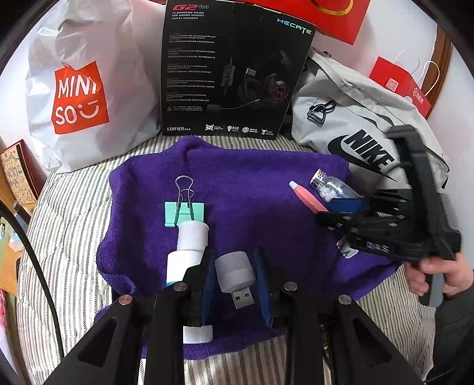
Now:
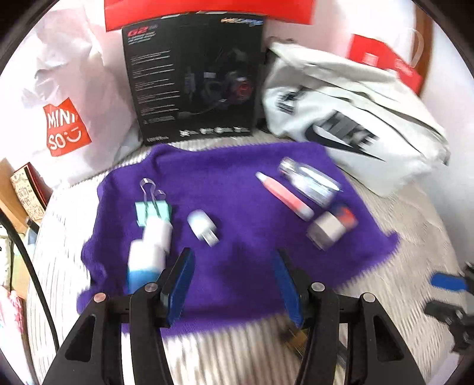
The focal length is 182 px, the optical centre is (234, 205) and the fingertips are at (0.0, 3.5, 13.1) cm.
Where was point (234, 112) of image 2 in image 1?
[264, 114]
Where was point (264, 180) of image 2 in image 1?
[295, 188]
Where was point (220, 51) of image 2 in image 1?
[266, 50]
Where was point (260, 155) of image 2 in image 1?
[290, 162]
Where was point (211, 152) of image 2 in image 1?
[247, 153]
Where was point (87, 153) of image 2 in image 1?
[100, 134]
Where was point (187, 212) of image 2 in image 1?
[220, 214]
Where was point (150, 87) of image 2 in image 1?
[184, 71]
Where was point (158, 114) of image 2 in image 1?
[185, 102]
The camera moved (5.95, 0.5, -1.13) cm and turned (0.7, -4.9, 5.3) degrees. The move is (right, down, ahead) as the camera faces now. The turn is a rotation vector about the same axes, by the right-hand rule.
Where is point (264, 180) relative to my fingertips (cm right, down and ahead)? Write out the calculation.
Match in image 1: (295, 188)
Lens distortion: small
Corrected for the turn = (295, 188) rotated by (-0.7, 4.9, -5.3) degrees = (311, 183)
Shift in x = 311 - 264 = 47 px
Pixels from centre = 311 - 234 = 77 px
Depth = (focal length * move right - pixels from centre * move ahead) / shift = (182 * 5.95 - 77 * (-1.13)) / 47 = (1082.9 - (-87.01)) / 47 = 1169.91 / 47 = 24.9 cm
Right of the camera = (x - centre x) * depth / focal length = (264 - 234) * 24.9 / 182 = 4.1 cm
Down from the camera = (y - centre y) * depth / focal length = (180 - 205) * 24.9 / 182 = -3.4 cm
From the fingertips = (right, down, depth) - fingertips = (4.1, -3.4, 24.9) - (0.0, 3.5, 13.1) = (4.1, -6.9, 11.8) cm
Between the fingers? no
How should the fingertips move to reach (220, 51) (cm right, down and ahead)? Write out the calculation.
Match in image 1: (266, 50)
Lens distortion: too large to triangulate
Depth by eye: about 19.0 cm
Right of the camera: about -2.0 cm
Down from the camera: about -22.1 cm
From the fingertips = (right, down, depth) - fingertips = (-2.0, -22.1, 19.0) - (0.0, 3.5, 13.1) = (-2.0, -25.6, 5.9) cm
Between the fingers? no
